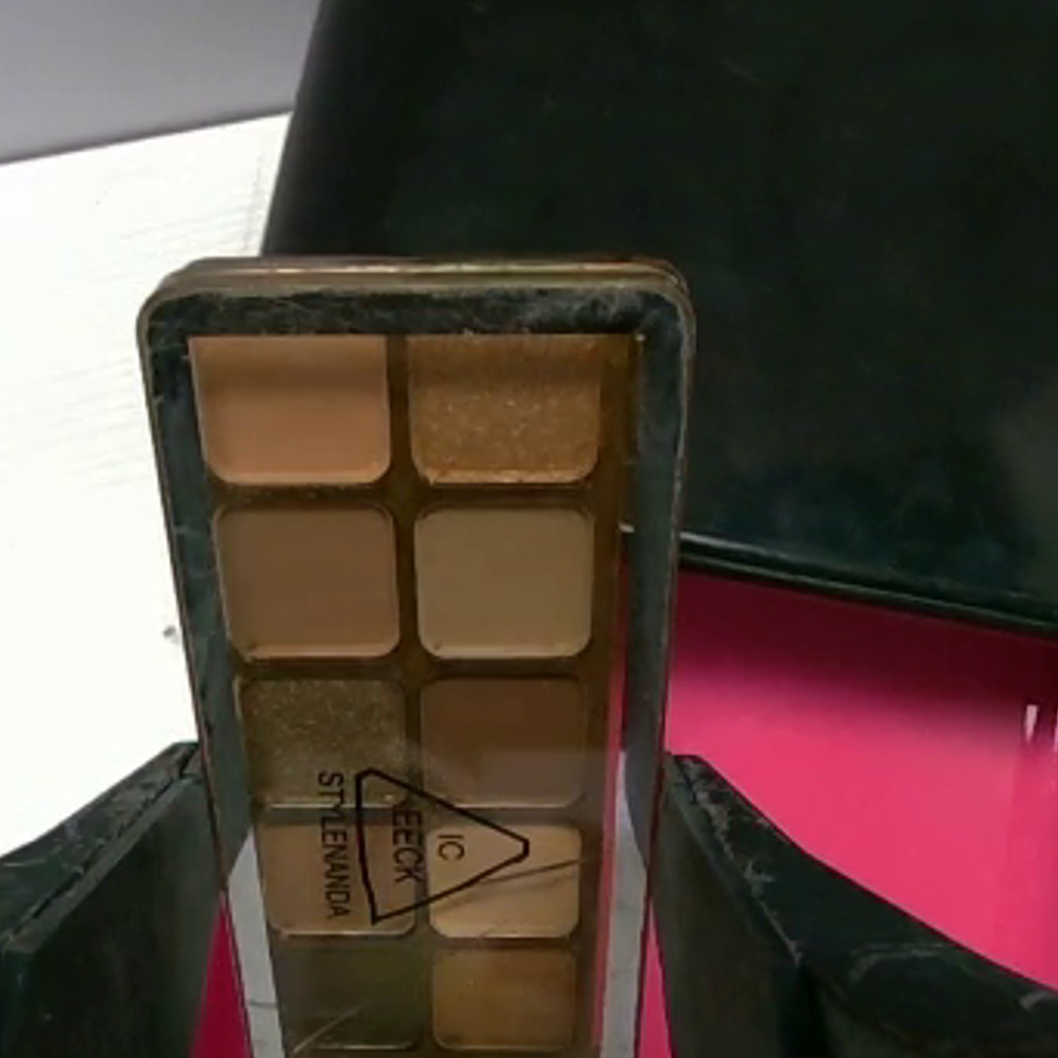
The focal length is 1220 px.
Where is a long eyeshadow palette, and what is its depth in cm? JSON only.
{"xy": [412, 453], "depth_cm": 11.9}
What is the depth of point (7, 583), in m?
0.361
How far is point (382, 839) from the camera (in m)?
0.142
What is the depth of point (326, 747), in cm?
13.6
